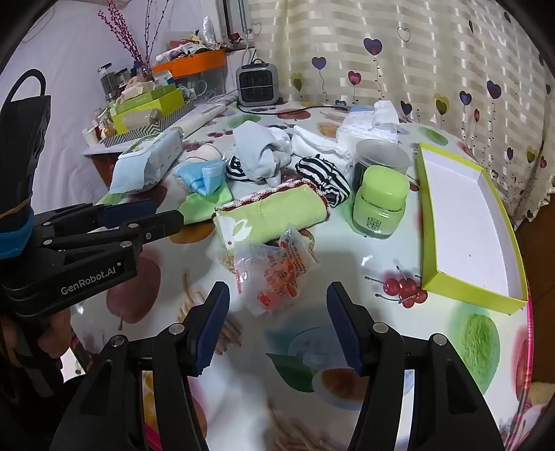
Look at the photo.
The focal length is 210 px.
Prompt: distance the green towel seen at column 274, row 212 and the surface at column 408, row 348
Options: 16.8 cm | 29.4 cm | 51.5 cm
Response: 16.8 cm

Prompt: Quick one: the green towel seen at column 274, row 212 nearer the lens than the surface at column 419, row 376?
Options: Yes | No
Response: No

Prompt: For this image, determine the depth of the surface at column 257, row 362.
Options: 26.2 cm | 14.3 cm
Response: 14.3 cm

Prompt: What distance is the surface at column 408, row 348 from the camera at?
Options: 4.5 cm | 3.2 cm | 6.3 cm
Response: 6.3 cm

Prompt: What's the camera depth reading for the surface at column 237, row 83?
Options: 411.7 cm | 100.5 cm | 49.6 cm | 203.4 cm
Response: 49.6 cm

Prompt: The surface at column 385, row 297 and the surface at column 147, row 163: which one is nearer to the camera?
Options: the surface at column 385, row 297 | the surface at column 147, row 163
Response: the surface at column 385, row 297

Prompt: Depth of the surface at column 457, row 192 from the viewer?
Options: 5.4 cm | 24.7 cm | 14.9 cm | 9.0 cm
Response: 24.7 cm

